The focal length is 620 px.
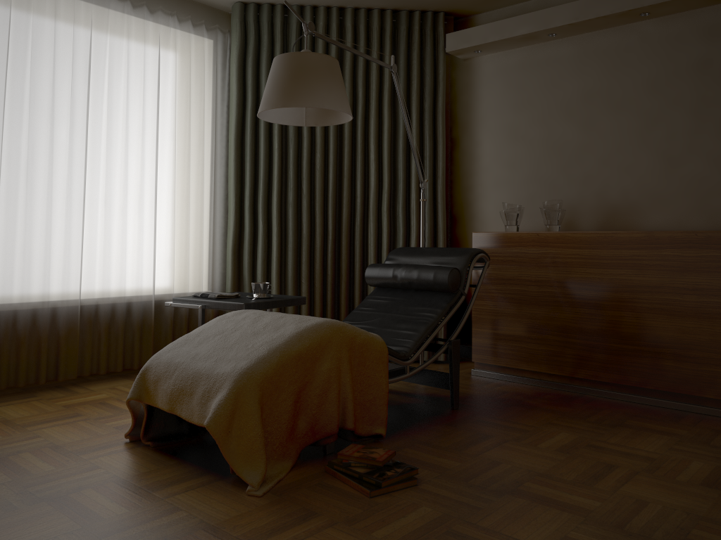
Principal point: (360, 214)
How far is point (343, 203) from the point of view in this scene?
4.35 m

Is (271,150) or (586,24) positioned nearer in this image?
(586,24)

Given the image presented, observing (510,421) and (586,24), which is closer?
(510,421)

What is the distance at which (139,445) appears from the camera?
249 cm

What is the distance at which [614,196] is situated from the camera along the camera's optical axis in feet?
12.4

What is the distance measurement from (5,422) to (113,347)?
95 cm

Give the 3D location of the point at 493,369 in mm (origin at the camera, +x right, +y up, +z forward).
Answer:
(819, -955, 3818)

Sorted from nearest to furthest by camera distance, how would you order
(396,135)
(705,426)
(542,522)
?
(542,522) < (705,426) < (396,135)

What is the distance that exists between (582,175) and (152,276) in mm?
2769

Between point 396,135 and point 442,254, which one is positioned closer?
point 442,254

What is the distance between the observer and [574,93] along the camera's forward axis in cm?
398

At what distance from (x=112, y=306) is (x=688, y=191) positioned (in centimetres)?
341

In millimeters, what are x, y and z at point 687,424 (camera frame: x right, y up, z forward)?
(1506, -969, 2863)

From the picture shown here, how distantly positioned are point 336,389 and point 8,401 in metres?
1.86

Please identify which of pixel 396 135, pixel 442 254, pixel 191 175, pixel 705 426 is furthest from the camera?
pixel 396 135

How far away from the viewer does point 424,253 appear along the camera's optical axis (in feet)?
11.4

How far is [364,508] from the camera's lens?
6.29 ft

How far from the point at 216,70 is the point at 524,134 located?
2.15m

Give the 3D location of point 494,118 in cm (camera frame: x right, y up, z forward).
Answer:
(94, 67, 435)

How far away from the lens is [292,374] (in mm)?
2275

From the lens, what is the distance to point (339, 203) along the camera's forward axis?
439 cm

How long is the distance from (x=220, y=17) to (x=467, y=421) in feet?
10.5

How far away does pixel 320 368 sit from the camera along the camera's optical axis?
7.79 feet
